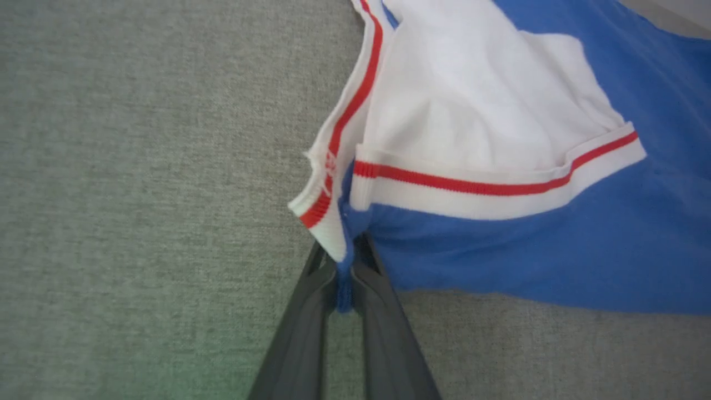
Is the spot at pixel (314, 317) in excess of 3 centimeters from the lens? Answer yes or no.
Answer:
yes
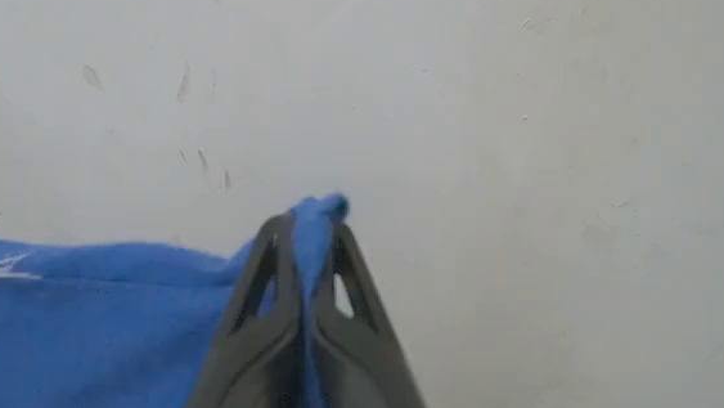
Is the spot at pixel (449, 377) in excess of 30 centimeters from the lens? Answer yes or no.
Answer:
yes
